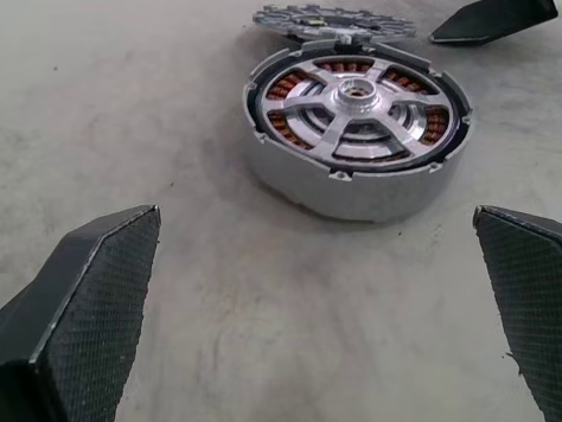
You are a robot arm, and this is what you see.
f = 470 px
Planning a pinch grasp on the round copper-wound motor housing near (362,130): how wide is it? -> 8.7 centimetres
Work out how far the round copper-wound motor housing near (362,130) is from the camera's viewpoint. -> 18.5 centimetres
